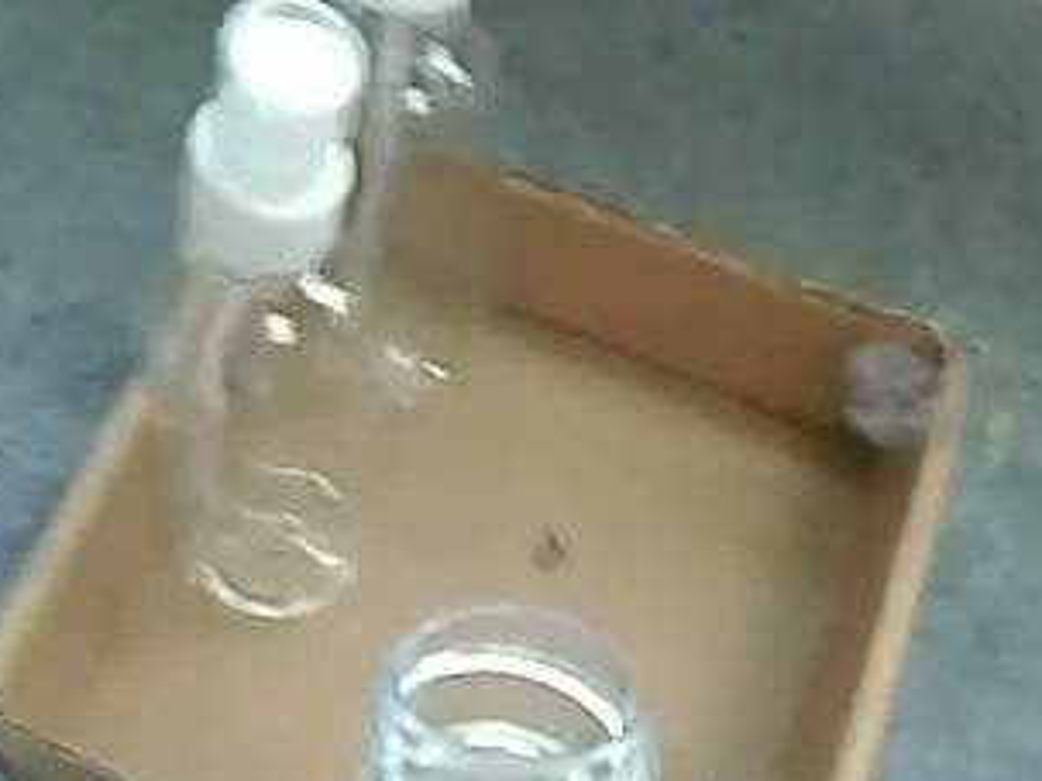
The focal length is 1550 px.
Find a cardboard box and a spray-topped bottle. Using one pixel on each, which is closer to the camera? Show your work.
Cardboard box: at (644, 459), depth ≈ 34.9 cm
Spray-topped bottle: at (259, 373), depth ≈ 26.2 cm
Depths: 26.2 < 34.9
Closer to the camera: spray-topped bottle
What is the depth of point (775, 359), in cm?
34.4
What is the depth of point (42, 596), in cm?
27.5
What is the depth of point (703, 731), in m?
0.320
